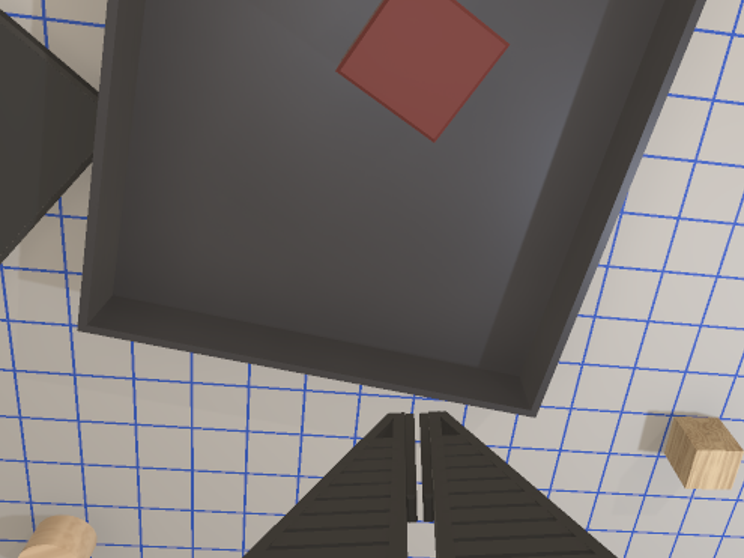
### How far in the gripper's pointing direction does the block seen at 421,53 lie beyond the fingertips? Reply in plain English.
Measured along the approach axis, the fingertips are short of the block seen at 421,53 by 12.6 cm.

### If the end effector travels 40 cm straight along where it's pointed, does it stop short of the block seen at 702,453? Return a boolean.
false

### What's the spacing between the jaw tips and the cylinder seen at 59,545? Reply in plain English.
The separation between the fingertips and the cylinder seen at 59,545 measures 32.4 cm.

